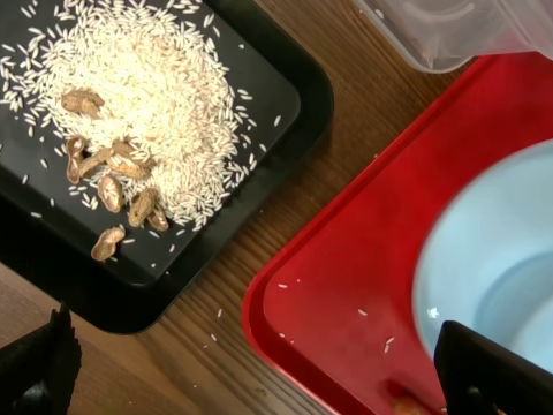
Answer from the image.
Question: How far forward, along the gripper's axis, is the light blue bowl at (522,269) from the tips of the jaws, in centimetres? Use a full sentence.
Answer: The fingertips would draw even with the light blue bowl at (522,269) after a forward move of 13.7 cm.

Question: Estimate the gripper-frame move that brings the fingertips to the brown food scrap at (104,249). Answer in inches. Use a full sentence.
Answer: Move the gripper 3.8 in left, 2.2 in down and 5.2 in forward.

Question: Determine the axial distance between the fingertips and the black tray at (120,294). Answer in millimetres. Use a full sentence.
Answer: The fingertips would draw even with the black tray at (120,294) after a forward move of 122 mm.

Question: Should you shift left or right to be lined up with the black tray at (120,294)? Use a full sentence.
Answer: For alignment with the black tray at (120,294), the direction of travel is left.

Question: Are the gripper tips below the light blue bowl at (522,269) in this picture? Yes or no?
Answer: Yes.

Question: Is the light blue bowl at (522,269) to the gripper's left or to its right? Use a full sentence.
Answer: The lateral correction needed for the light blue bowl at (522,269) is to the right.

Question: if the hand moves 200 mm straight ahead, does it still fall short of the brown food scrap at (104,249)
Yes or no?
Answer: no

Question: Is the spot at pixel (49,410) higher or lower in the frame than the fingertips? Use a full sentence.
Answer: In the frame, the spot at pixel (49,410) appears lower than the fingertips.

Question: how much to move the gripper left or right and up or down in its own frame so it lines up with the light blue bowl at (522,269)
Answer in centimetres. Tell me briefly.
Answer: It's 18.0 cm right and 7.5 cm down.

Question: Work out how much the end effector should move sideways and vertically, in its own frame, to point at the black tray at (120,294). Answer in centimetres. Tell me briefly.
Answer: Move 8.8 cm left and 8.5 cm down.

